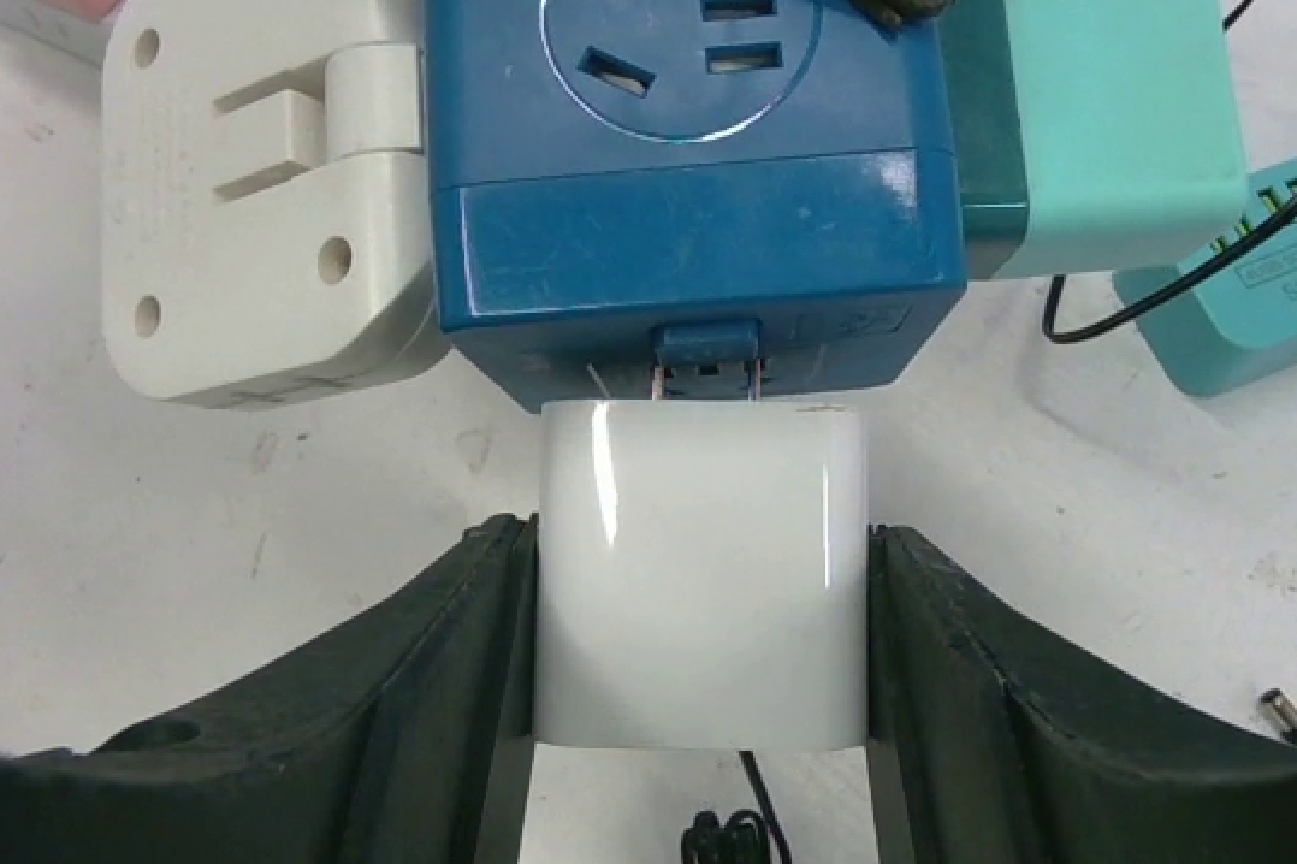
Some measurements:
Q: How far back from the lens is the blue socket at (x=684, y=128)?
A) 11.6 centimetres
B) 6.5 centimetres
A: A
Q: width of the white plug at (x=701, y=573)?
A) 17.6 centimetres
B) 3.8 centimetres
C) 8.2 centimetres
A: B
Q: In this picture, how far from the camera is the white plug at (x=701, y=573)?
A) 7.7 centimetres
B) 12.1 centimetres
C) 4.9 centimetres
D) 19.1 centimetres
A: B
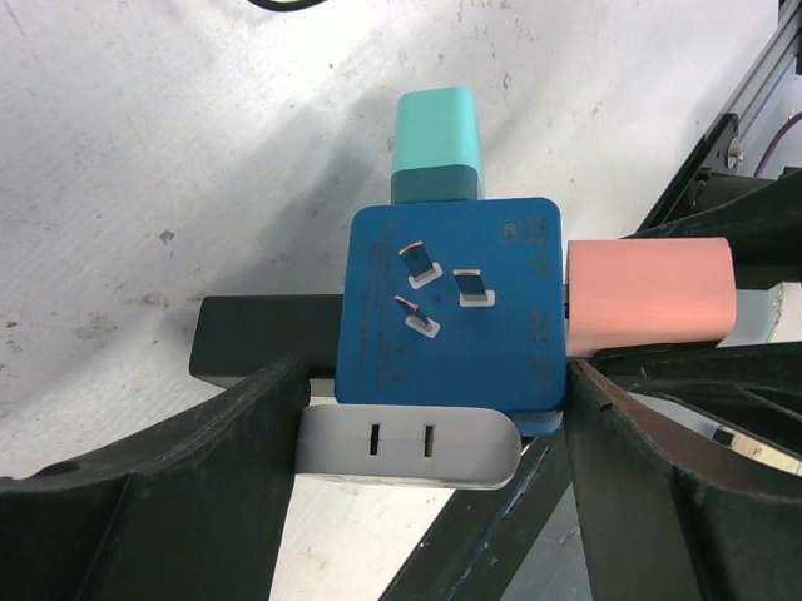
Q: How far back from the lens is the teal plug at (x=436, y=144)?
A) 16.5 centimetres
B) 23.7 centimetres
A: A
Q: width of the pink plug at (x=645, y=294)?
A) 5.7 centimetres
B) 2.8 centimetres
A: B
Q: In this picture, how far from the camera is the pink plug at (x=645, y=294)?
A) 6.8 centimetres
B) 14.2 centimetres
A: B
